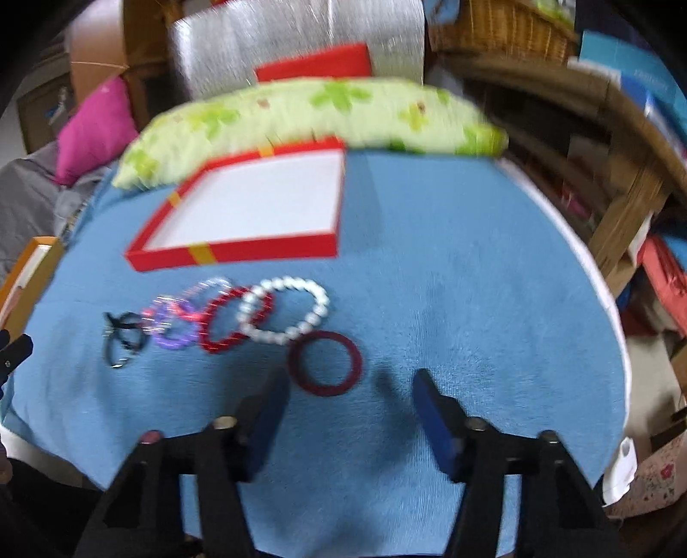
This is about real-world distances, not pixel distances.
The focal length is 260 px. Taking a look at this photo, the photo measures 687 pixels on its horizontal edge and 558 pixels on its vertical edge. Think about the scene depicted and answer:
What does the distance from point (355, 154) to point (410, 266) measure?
10.50 inches

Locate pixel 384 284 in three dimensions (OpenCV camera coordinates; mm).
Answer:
(29, -15, 214)

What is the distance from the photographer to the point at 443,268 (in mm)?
223

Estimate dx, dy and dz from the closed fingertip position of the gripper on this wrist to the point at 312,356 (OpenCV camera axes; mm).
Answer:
(-26, 1, 50)

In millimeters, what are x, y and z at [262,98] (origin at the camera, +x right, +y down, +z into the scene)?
(-150, -359, 344)

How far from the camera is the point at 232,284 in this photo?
0.222m

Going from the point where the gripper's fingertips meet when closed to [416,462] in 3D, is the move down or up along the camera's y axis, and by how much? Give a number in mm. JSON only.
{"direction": "down", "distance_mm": 62}

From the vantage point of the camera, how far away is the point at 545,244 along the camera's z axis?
0.250 metres

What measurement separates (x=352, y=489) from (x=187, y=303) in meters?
0.203

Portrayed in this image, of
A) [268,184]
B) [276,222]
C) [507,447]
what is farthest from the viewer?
[268,184]

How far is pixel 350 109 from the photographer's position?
351mm

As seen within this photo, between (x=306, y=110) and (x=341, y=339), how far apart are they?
38.8 centimetres

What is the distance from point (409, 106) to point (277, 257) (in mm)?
364

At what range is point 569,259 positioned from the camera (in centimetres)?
23.6

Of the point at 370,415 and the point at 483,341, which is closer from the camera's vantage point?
the point at 370,415

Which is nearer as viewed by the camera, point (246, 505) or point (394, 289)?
point (246, 505)

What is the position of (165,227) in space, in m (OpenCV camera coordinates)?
(-0.249, -0.103, 0.287)

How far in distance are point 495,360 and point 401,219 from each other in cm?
17.3

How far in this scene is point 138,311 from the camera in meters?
0.211

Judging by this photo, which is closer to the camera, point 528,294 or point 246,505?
point 246,505

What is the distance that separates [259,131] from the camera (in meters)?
0.371

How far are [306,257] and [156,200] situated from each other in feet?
1.207

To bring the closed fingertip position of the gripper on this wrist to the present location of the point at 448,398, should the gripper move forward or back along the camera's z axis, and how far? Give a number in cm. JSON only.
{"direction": "back", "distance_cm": 4.1}

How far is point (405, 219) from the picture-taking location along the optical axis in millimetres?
270

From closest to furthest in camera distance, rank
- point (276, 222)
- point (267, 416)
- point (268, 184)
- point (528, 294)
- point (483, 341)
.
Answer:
point (267, 416) < point (483, 341) < point (528, 294) < point (276, 222) < point (268, 184)

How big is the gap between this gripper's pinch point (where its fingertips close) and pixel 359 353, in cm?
5.0

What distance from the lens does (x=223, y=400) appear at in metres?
0.163
